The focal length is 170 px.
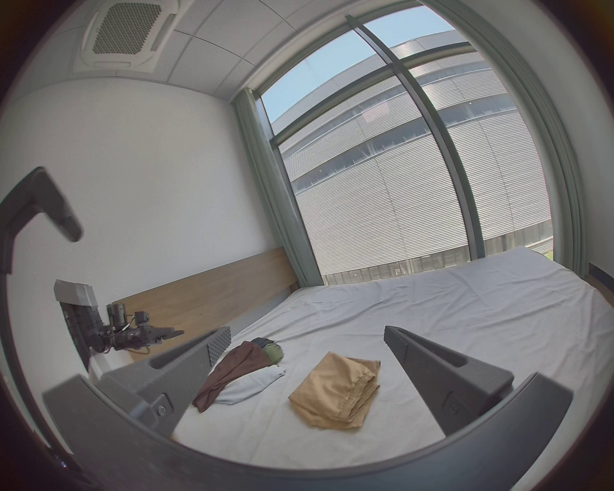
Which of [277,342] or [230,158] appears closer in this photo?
[277,342]

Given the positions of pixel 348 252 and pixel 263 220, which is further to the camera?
pixel 263 220

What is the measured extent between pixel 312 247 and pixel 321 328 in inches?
37.30

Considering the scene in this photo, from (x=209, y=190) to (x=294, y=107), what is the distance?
1249mm

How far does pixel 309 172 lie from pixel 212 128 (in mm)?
1169

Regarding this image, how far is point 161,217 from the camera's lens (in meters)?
0.907

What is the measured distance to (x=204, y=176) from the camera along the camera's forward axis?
1243 millimetres

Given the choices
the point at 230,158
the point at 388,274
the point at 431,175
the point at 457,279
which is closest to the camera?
the point at 457,279

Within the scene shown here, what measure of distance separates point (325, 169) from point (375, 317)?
1.288 metres

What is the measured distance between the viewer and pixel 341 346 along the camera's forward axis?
630mm

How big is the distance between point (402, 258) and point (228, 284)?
4.499ft

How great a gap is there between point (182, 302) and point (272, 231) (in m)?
1.084

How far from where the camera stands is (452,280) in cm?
75.3

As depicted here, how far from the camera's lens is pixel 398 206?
3.856ft

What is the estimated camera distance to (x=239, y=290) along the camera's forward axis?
1.198 meters

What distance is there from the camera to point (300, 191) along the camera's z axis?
5.394 feet

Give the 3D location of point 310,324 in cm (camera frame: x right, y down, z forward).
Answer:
(2.0, 45.7, 91.1)

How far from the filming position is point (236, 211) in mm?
1433

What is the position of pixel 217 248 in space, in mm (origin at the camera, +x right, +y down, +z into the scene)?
(-700, 25, 1211)

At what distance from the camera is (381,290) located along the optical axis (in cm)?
103.9

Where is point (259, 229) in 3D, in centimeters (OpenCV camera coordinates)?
(-47.2, -15.9, 160.3)

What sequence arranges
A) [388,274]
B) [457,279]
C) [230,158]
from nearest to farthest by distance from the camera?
1. [457,279]
2. [388,274]
3. [230,158]
